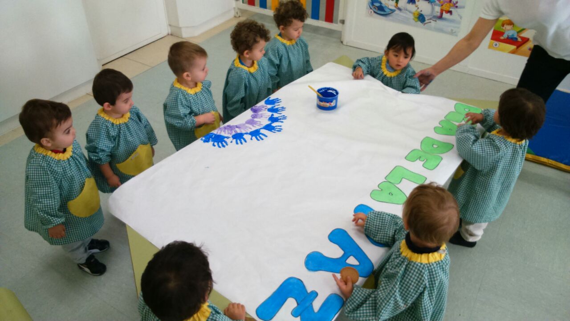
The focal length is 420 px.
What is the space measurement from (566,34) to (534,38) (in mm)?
181

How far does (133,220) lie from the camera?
4.88ft

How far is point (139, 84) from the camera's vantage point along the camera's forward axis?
354 centimetres

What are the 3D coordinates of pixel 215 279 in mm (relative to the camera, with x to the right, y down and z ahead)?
(-215, 368, 1290)

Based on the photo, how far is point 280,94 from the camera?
7.21ft

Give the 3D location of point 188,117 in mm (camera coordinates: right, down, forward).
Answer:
(-472, -212, 2035)

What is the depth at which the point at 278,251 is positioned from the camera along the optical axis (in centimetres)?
137

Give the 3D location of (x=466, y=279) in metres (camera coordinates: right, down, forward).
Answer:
(0.88, 0.57, 2.02)

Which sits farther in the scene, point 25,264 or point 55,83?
point 55,83

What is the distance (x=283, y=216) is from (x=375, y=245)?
0.33 meters

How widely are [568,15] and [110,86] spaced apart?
6.81 ft

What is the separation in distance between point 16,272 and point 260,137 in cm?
138

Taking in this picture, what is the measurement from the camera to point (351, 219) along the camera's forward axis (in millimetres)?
1483

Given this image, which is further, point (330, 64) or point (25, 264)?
point (330, 64)

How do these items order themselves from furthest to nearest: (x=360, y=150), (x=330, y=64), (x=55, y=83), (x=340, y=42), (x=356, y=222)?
1. (x=340, y=42)
2. (x=55, y=83)
3. (x=330, y=64)
4. (x=360, y=150)
5. (x=356, y=222)

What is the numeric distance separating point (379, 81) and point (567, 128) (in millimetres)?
1375

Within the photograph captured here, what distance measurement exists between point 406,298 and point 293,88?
129 centimetres

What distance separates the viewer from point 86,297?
6.39 feet

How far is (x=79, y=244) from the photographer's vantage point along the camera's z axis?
1.94 m

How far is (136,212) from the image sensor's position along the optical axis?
1.51 metres

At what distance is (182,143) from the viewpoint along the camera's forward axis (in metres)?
2.27

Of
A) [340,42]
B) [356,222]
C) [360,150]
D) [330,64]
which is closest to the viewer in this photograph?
[356,222]

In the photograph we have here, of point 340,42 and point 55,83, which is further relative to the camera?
point 340,42
